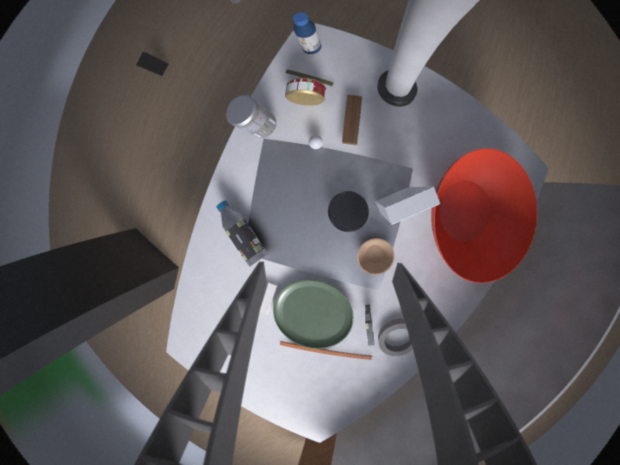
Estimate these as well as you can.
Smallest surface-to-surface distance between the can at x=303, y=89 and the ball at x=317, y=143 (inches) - 2.9 inches
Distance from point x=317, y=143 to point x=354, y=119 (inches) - 3.8 inches
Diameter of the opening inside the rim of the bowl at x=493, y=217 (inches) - 9.8 inches
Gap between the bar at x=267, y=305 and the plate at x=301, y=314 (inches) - 0.4 inches
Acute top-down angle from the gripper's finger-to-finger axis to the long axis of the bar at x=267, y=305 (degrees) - 71 deg
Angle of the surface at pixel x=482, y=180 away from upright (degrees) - 37 deg
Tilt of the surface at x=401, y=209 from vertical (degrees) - 90 deg
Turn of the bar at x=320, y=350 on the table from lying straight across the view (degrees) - 4 deg
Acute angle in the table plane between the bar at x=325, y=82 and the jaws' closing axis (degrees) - 24 deg
